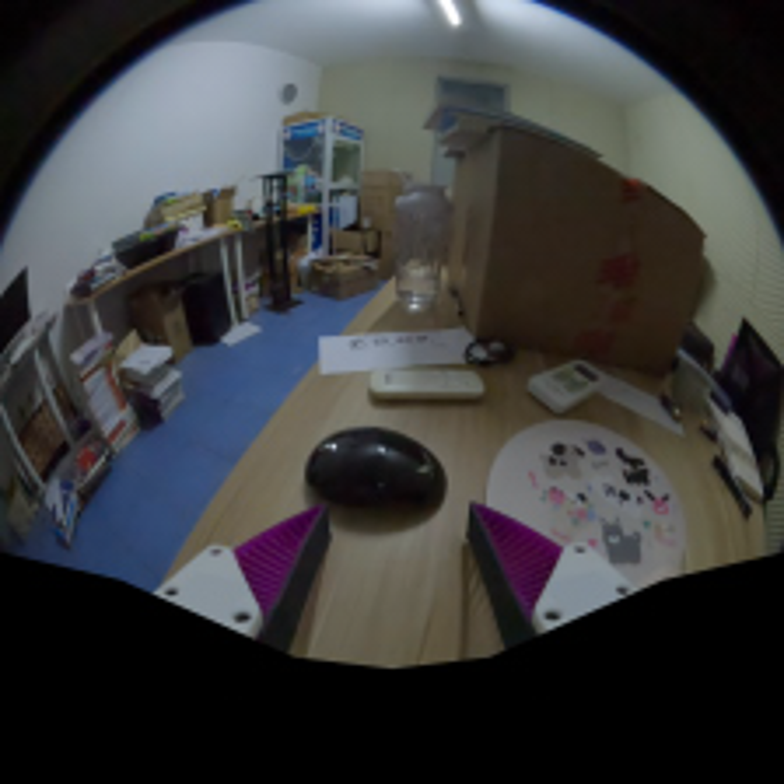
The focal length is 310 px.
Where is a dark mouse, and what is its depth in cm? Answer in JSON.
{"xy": [358, 467], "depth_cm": 20.4}
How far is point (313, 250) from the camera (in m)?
2.904
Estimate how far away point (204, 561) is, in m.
0.079
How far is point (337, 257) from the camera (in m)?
2.672
